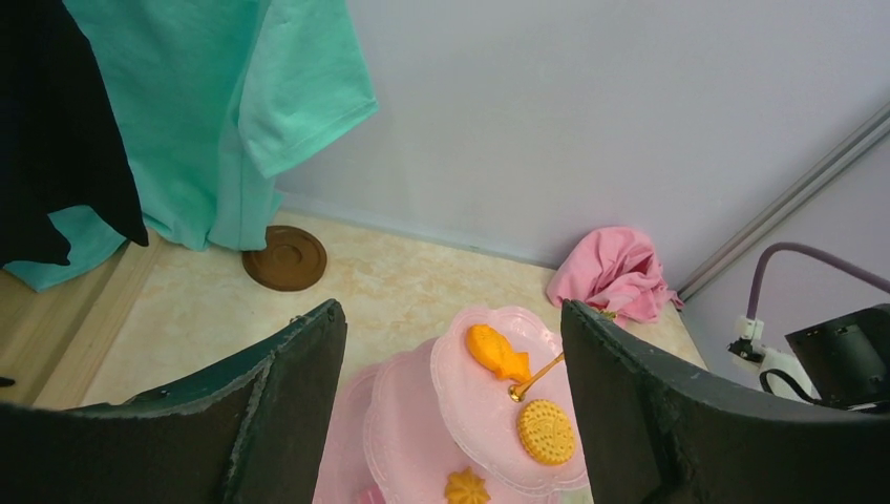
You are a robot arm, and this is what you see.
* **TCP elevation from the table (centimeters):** 38.2
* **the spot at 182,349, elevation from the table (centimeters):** 0.0
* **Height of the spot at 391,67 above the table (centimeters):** 24.2
